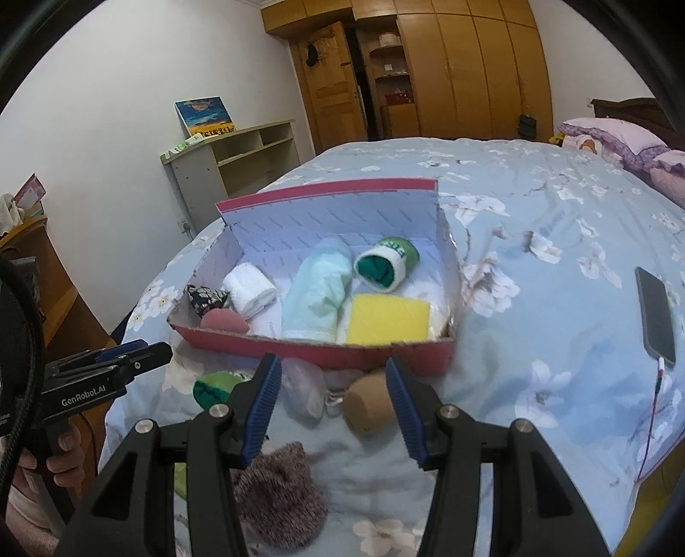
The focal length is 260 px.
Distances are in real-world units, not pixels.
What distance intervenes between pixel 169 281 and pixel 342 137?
3261mm

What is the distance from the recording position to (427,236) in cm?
28.4

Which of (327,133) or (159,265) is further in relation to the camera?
(327,133)

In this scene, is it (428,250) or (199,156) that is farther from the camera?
(199,156)

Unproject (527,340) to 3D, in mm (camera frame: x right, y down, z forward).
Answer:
(166, 41, 174)

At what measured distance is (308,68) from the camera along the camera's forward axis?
2425 mm

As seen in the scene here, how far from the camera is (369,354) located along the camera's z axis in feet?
0.589

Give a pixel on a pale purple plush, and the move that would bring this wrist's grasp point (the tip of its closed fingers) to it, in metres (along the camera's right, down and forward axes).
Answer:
(306,387), offset (-0.020, 0.034, 0.056)

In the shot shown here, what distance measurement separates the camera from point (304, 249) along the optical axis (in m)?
0.346

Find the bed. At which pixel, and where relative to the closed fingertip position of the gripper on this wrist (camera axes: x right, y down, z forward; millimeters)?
[535,325], offset (183, -7, 53)

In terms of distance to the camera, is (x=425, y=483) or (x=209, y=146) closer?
(x=425, y=483)

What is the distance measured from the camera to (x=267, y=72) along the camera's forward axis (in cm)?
200.4

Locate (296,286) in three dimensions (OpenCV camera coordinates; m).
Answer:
(-0.036, -0.006, 0.266)

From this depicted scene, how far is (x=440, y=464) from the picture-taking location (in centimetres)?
6.0

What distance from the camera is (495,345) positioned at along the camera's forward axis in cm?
17.9

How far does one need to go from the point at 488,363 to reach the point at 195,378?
0.276m

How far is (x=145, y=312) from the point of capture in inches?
13.38

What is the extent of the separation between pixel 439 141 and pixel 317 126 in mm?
2564

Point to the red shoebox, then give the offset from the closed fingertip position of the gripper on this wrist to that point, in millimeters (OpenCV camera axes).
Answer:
(325, 355), offset (-5, 11, 63)

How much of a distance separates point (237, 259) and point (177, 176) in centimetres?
140.8
